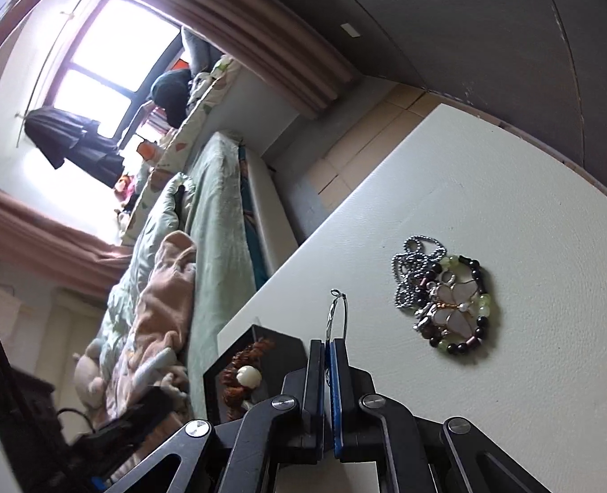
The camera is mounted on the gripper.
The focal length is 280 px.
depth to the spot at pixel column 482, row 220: 16.9 cm.
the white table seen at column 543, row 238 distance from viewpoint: 12.8 cm.
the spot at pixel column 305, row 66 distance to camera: 125.8 cm.
